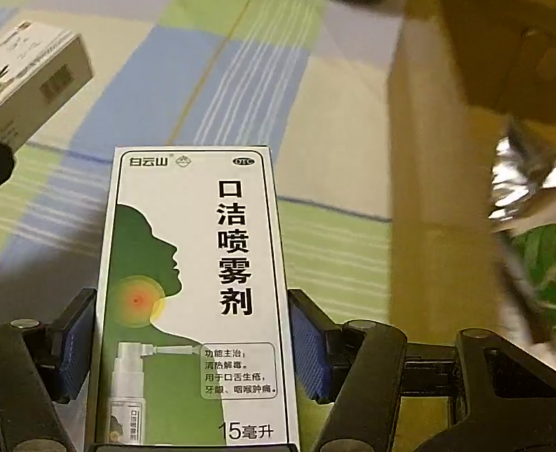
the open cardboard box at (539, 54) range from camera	374 millimetres
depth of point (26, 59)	192 millimetres
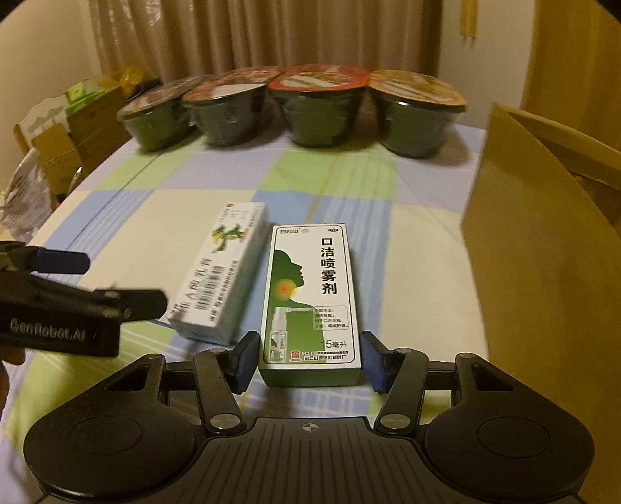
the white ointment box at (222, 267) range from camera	200 millimetres
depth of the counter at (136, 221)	290 millimetres
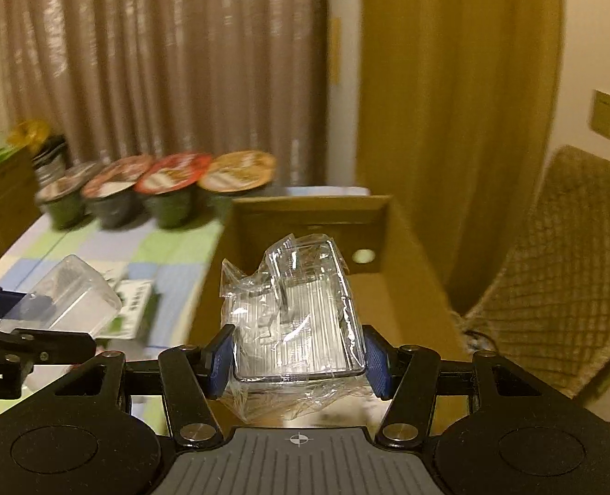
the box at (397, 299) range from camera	434 millimetres
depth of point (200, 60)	1346 millimetres
